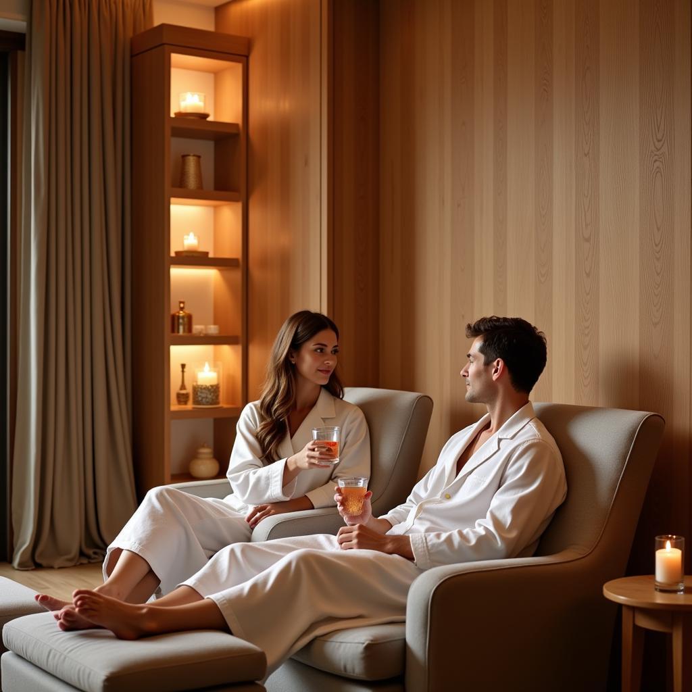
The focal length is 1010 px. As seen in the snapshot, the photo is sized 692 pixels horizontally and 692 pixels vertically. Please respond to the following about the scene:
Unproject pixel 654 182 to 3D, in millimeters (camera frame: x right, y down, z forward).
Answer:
(960, -510, 3141)

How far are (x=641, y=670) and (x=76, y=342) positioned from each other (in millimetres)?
3116

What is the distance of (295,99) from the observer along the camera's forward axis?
14.9ft

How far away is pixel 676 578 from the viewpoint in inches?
101

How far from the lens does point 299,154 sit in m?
4.52

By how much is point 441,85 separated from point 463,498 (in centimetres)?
181

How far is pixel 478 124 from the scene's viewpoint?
3.85m

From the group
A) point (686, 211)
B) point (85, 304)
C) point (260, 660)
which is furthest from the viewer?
point (85, 304)

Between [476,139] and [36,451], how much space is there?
2533 mm

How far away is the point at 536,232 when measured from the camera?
3586 millimetres

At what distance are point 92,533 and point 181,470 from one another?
54 centimetres

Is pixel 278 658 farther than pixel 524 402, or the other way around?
pixel 524 402

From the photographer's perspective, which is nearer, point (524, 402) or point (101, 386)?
point (524, 402)

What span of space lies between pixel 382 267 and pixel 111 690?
250 centimetres

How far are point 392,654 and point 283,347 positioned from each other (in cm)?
147

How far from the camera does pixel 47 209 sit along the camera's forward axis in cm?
482

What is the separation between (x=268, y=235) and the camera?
4.79 meters

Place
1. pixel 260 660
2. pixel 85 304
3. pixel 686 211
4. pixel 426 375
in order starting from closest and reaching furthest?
pixel 260 660 → pixel 686 211 → pixel 426 375 → pixel 85 304

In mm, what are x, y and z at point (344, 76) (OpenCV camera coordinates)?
(-4, -1160, 4348)

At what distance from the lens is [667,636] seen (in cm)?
309

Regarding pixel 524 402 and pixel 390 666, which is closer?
pixel 390 666

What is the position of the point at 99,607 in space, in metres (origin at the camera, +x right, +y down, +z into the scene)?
(-0.62, 0.65, 2.53)

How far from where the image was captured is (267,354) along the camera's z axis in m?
4.80
